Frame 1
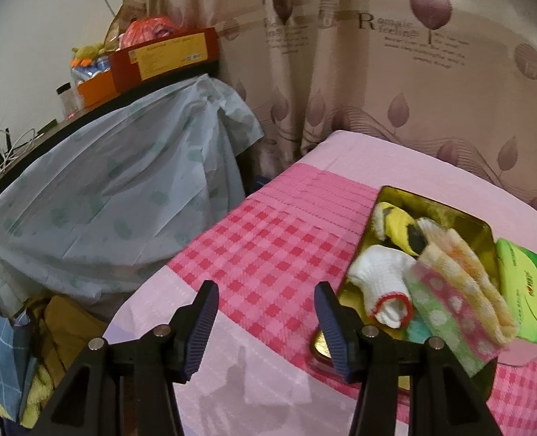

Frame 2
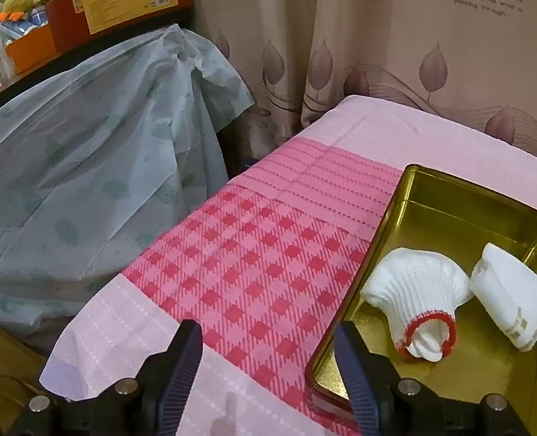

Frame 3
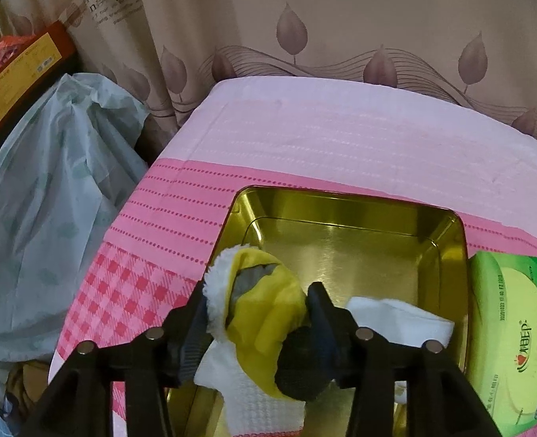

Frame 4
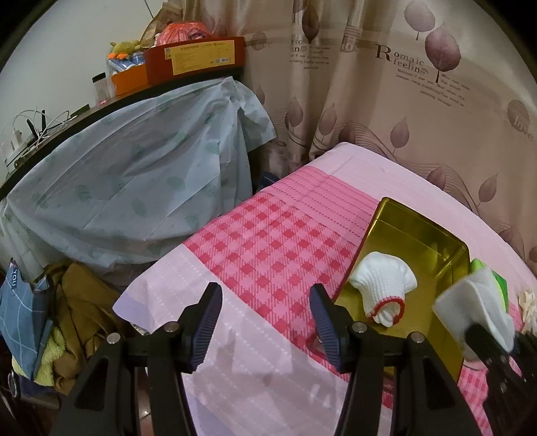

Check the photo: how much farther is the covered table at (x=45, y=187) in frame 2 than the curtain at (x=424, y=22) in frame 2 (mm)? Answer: roughly 137 mm
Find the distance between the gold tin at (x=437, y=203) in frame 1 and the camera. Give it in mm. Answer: roughly 247 mm
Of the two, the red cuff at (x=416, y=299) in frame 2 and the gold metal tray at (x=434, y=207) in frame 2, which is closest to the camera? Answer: the red cuff
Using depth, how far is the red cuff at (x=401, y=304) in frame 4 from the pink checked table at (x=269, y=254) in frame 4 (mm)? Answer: roughly 167 mm
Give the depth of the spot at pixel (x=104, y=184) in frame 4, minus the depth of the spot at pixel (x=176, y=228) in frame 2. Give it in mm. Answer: 145 mm
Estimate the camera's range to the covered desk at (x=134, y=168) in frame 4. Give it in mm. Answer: roughly 514 mm
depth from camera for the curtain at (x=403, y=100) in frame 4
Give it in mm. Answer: roughly 342 mm
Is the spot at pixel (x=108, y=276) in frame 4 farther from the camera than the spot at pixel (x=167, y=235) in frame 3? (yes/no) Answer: yes
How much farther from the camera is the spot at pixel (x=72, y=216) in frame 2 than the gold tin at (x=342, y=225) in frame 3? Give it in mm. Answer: 380 mm
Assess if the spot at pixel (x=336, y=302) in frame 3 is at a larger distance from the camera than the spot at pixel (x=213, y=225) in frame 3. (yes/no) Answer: no
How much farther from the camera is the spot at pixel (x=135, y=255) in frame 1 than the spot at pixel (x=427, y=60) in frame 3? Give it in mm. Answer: 366 mm
